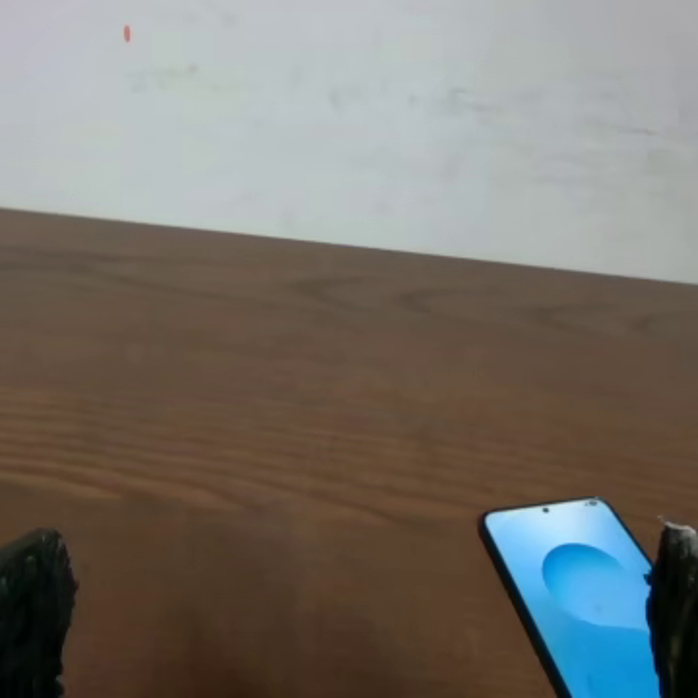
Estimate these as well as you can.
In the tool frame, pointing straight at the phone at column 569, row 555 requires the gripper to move down.
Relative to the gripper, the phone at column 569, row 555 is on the right.
